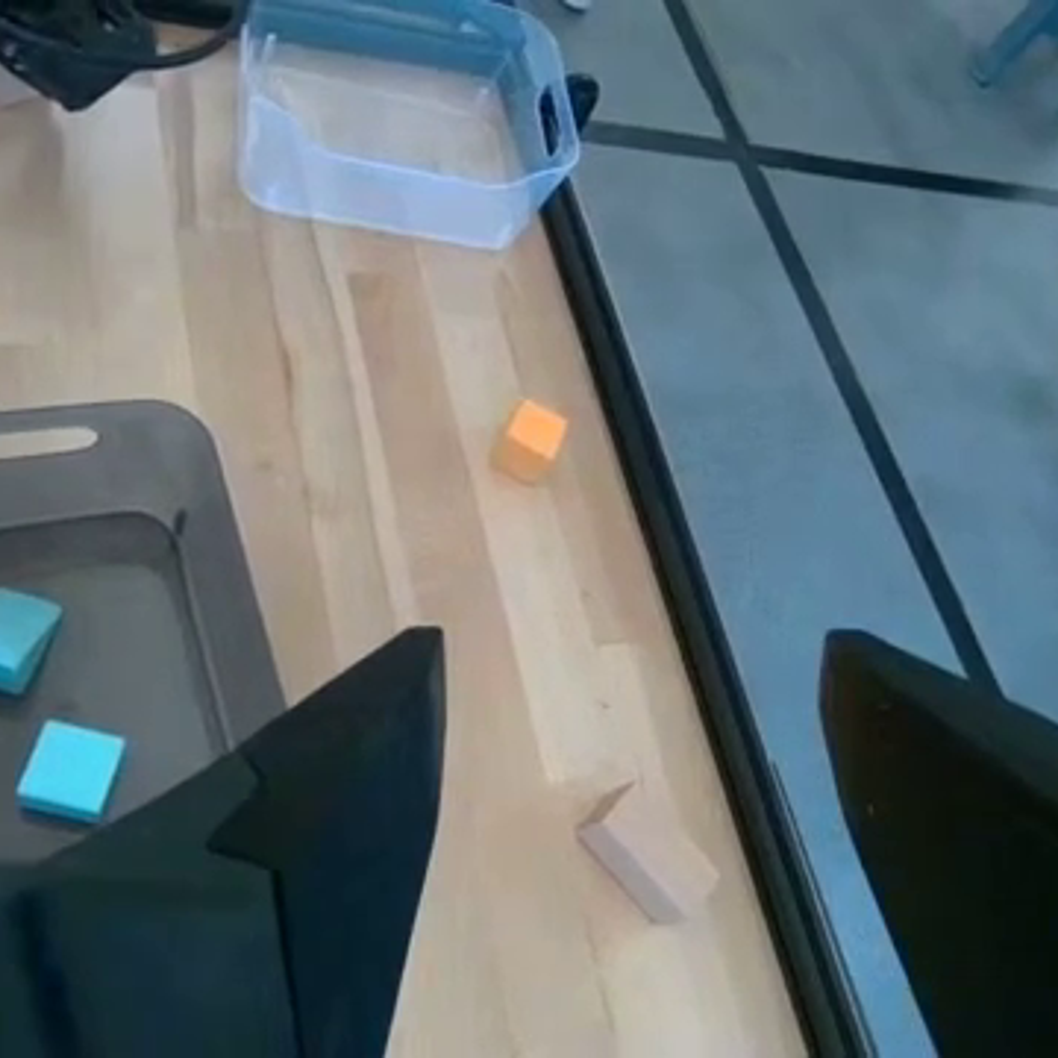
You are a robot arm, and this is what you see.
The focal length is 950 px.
Prompt: is the tan wood-coloured block @ (633,836) more than 60 mm across
(1) No
(2) Yes
Response: (1) No

Prompt: If the robot picked up the orange block @ (527,445) and carried it over to the tan wood-coloured block @ (633,836), would it move up or down in the image?
(1) up
(2) down
Response: (2) down

